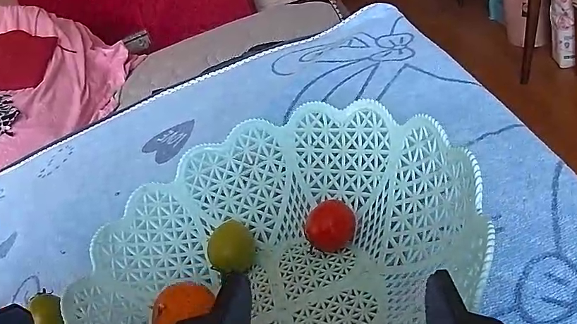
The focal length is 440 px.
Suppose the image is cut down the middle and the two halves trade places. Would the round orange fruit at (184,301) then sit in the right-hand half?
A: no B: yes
B: yes
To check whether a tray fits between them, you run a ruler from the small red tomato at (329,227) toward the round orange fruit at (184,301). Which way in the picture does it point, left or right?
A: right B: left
B: left
